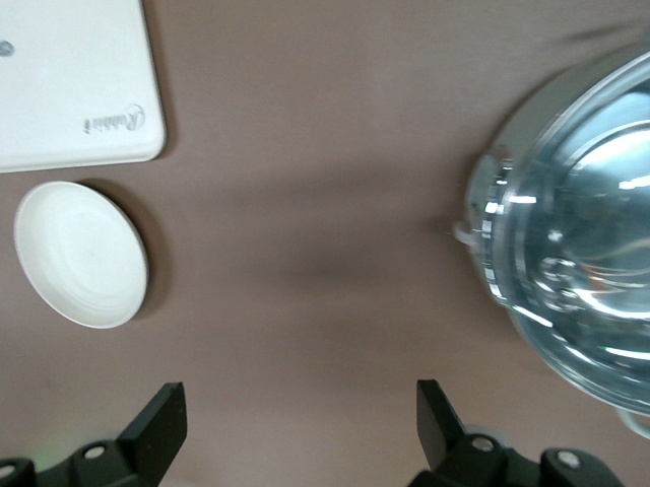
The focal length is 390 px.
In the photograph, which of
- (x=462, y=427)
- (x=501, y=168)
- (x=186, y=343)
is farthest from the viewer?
(x=186, y=343)

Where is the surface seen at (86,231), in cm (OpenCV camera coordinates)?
(-31.5, -1.7, 51.1)

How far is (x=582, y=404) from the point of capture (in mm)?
405

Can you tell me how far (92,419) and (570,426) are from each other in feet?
2.224

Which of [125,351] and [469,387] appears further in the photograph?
[125,351]

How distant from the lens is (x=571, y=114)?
8.76 inches

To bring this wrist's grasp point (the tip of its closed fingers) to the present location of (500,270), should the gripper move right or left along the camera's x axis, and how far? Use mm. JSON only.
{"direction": "right", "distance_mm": 131}

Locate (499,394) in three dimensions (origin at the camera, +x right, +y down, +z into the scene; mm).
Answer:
(188, 163, 427)

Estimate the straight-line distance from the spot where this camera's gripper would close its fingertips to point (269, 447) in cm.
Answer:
44.5

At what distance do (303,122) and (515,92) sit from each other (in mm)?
196

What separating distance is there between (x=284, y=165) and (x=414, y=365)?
10.41 inches

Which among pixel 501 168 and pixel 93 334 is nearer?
pixel 501 168

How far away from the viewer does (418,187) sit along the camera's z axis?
38.4cm

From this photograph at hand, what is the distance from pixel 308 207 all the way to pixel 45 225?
0.368m

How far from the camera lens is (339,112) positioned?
1.254 ft

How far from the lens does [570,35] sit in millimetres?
315

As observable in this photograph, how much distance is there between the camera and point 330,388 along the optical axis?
1.588 feet

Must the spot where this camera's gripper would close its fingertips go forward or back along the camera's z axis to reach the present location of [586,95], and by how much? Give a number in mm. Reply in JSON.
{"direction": "forward", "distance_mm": 52}

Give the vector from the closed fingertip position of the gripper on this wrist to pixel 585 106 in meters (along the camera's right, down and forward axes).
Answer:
(0.156, -0.138, 0.056)

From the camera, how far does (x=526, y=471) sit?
9.9 centimetres

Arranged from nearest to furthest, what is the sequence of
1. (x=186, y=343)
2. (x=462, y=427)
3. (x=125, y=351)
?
(x=462, y=427) → (x=186, y=343) → (x=125, y=351)

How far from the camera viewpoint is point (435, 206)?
38.5 centimetres

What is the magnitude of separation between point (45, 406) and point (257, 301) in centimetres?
47.2

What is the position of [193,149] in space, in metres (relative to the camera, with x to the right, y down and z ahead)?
(-0.149, -0.107, 0.437)

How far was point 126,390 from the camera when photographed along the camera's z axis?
0.585m

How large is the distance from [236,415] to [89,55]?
1.577ft

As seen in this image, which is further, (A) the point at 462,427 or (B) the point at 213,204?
(B) the point at 213,204
